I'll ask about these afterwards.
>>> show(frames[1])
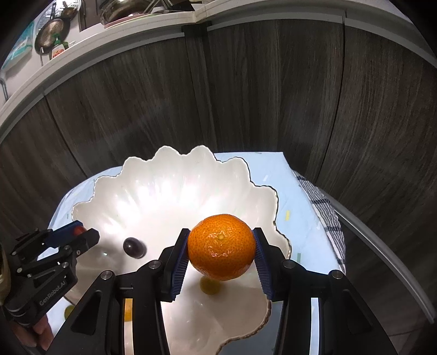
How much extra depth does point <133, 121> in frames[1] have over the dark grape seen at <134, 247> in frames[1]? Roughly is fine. 202 millimetres
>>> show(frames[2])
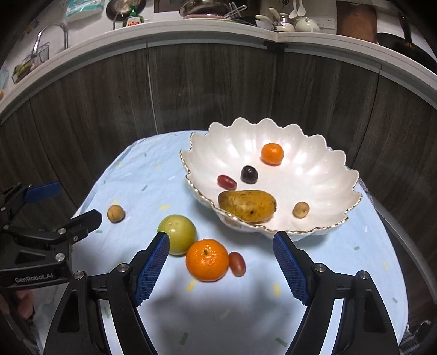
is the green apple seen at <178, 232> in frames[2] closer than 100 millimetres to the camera nope
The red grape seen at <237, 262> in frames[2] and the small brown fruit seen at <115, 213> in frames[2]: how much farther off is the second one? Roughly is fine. 37 millimetres
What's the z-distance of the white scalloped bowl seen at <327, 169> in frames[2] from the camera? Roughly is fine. 266 millimetres
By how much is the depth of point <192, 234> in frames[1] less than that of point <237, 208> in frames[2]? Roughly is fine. 89 millimetres
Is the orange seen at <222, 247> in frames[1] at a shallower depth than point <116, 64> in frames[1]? yep
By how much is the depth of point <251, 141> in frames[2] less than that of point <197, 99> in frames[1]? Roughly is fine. 116 millimetres
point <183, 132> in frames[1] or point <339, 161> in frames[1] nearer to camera point <339, 161> in frames[1]
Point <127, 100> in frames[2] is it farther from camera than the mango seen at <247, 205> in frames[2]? yep
